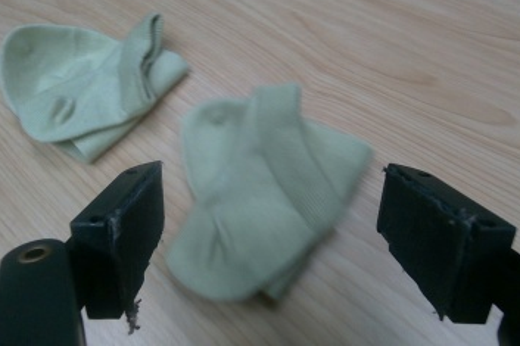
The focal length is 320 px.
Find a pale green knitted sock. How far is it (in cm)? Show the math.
Location: (84, 81)
Edge pixels: (7, 97), (174, 83)
Span in pixels = sqrt((174 - 7)^2 + (97 - 83)^2) = 168 px
Real span: about 9.1 cm
Depth = focal length * real span / span in pixels = 320 * 9.1 / 168 = 17.3 cm
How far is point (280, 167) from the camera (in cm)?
13.9
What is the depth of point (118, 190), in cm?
7.8
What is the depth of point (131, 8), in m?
0.231
